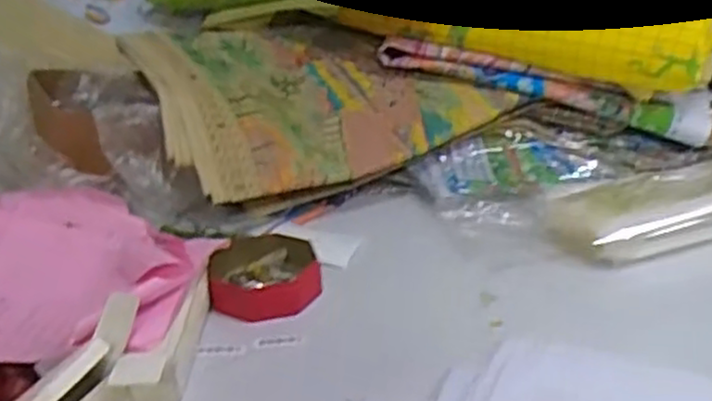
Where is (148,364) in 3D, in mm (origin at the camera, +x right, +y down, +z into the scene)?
(-173, 137, 621)

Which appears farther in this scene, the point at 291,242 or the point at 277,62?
the point at 277,62

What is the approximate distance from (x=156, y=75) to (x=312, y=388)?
1.461 feet

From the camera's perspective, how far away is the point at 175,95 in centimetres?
86.6

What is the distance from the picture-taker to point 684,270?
76.2 centimetres

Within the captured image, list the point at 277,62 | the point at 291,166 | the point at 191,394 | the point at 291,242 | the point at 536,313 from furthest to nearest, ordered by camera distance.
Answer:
1. the point at 277,62
2. the point at 291,166
3. the point at 291,242
4. the point at 536,313
5. the point at 191,394

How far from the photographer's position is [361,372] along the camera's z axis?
2.152ft

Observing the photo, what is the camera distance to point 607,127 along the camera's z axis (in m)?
0.989

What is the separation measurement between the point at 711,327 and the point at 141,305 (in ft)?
1.694

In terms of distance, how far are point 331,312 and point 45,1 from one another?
2.514ft

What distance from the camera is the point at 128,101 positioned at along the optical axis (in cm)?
87.6

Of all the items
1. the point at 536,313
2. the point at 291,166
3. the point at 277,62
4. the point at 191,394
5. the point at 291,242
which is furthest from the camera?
the point at 277,62

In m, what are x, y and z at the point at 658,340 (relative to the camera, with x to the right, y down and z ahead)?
(0.274, 0.126, 0.672)

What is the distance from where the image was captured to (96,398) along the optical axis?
0.582 m

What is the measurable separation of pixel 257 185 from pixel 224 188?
39mm

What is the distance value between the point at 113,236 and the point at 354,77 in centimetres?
39.9

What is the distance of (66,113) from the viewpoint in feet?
2.611

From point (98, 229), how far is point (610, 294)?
0.539 meters

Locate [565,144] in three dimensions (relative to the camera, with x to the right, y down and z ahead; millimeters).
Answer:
(281, -75, 995)

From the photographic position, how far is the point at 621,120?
3.166 feet

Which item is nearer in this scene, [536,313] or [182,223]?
[536,313]

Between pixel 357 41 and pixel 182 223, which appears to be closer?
pixel 182 223

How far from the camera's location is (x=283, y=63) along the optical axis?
104.6 centimetres
